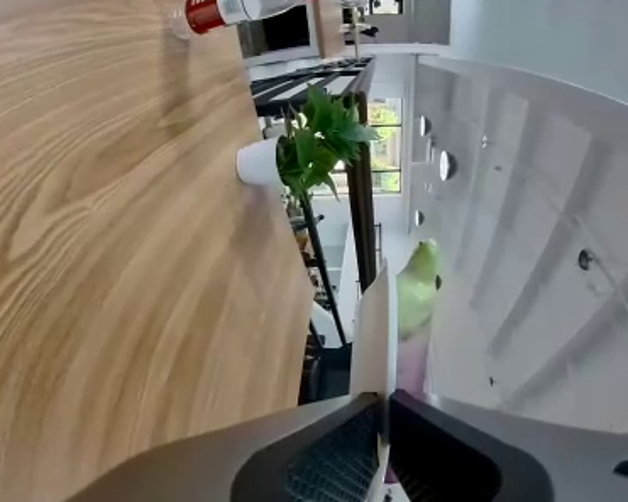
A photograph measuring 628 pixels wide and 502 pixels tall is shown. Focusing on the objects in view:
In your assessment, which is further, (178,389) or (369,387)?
(178,389)

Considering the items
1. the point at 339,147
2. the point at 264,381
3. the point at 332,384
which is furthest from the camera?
the point at 332,384

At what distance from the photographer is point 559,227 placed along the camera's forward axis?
234.1 centimetres

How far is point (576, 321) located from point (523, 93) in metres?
2.72

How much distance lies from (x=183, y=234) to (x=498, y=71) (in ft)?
8.50

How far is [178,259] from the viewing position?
1.207ft

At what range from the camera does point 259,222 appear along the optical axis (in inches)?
24.38

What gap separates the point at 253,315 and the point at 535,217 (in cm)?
410.6

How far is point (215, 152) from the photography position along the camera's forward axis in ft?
1.49

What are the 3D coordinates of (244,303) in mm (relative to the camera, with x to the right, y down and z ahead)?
(-145, 106, 534)

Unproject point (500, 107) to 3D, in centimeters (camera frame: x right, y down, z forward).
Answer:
(292.1, -252.9, 324.8)

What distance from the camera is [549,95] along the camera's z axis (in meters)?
0.99

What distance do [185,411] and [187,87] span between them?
1.559ft

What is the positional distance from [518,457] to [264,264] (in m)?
0.62

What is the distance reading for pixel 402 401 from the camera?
0.280ft

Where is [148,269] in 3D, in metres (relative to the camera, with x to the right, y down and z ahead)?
(-0.210, 0.020, 0.313)

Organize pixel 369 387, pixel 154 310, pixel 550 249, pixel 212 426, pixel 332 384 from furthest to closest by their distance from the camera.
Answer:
pixel 550 249
pixel 332 384
pixel 212 426
pixel 154 310
pixel 369 387

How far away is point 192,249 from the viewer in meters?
0.40

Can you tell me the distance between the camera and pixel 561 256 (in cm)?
231.6

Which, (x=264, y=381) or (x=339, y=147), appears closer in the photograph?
(x=339, y=147)

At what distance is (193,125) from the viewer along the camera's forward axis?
39.2 centimetres

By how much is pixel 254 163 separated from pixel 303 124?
121 mm

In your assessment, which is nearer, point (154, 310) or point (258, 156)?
point (154, 310)
